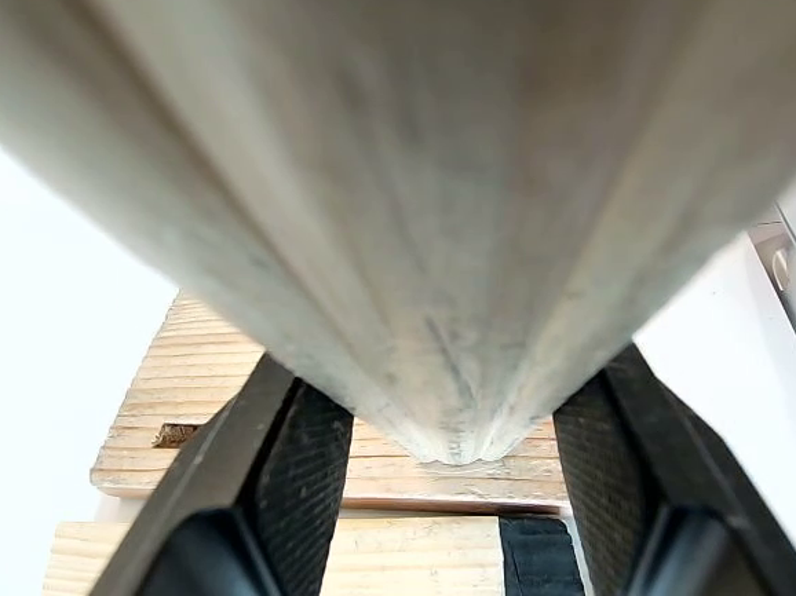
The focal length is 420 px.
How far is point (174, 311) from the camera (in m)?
0.24
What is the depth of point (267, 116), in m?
0.04
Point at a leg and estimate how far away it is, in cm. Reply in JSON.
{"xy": [428, 185], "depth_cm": 4.1}
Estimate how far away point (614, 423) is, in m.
0.06
